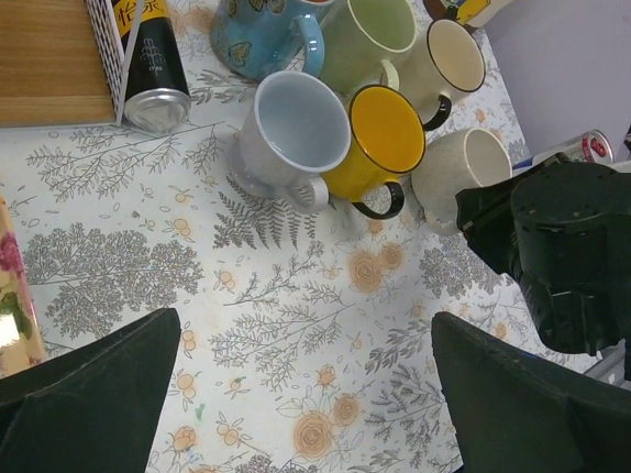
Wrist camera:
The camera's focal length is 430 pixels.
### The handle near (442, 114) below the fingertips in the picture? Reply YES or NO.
NO.

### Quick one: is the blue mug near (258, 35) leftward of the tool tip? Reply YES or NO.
YES

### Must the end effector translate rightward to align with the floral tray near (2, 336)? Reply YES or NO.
NO

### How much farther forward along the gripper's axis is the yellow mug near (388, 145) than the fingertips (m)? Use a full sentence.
Only counting the approach direction, the yellow mug near (388, 145) is forward of the fingertip plane by 0.299m.

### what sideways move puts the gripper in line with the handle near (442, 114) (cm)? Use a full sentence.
Measured sideways from the fingers, the position of the handle near (442, 114) is 14.2cm right.

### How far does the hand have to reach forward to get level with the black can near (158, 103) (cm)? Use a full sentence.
The forward distance from the fingertips along the gripper's axis to the black can near (158, 103) is 23.1cm.

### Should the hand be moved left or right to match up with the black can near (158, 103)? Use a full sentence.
The lateral correction needed for the black can near (158, 103) is to the left.

